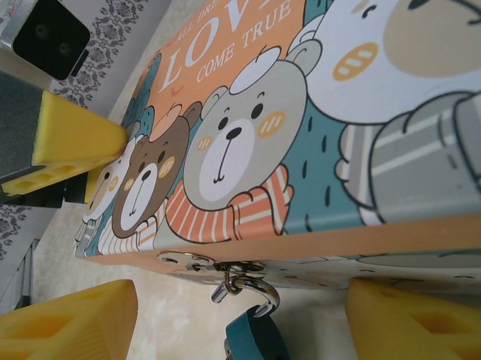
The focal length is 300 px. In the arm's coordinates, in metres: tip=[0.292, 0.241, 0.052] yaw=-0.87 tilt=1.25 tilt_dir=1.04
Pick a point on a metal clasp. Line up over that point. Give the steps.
Metal clasp: at (197, 261)
Going straight down, the gripper lands at: (255, 298)
Gap right in the picture ≈ -0.003 m
Gap up in the picture ≈ 0.006 m
Picture right, in the arm's axes = (cos(yaw), sin(yaw)) = (cos(-0.87), sin(-0.87)) = (0.645, -0.764)
Picture up, in the arm's axes = (-sin(yaw), cos(yaw)) = (0.764, 0.645)
Move = gap right × picture right + gap up × picture up = -0.003 × (0.645, -0.764) + 0.006 × (0.764, 0.645) = (0.003, 0.006) m
Target = tip + move = (0.292, 0.241) + (0.003, 0.006) = (0.295, 0.247) m
Length of the move = √(0.003² + 0.006²) = 0.007 m
Lined up before moving (within 0.02 m)? 0.007 < 0.02, so yes
